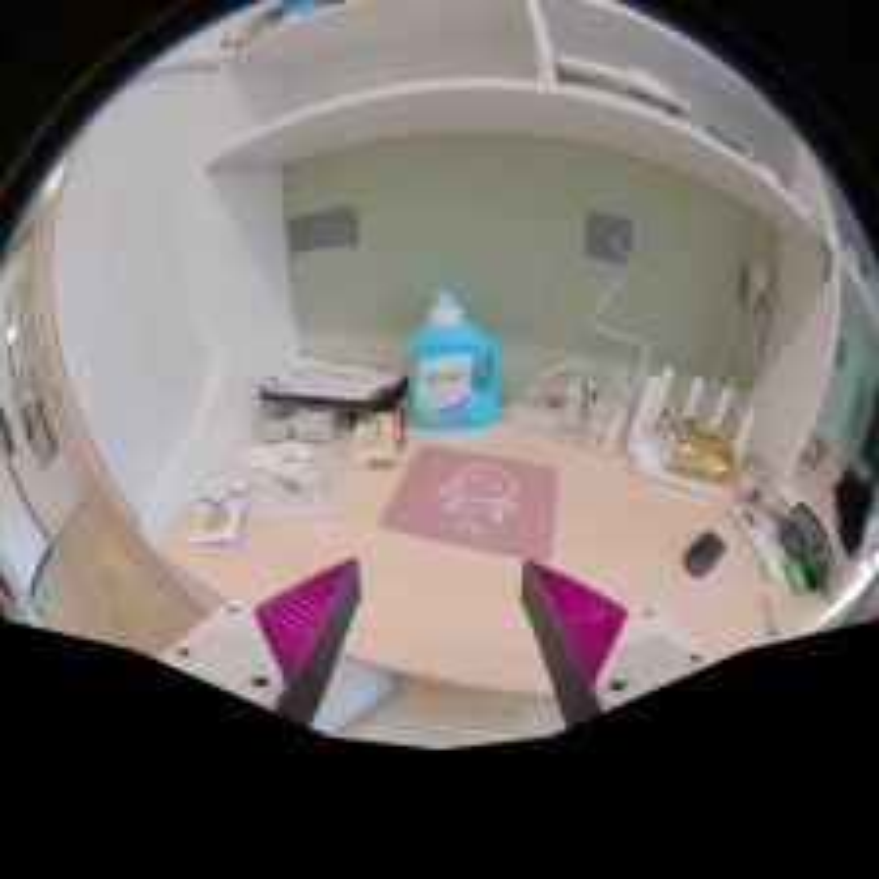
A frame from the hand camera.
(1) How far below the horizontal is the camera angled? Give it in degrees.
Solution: 37 deg
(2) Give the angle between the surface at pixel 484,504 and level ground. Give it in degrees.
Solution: 1 deg
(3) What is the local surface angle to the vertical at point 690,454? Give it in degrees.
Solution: 39 deg
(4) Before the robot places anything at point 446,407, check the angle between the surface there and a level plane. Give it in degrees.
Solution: 87 deg
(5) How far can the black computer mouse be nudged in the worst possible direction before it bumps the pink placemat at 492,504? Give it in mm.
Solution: 227 mm
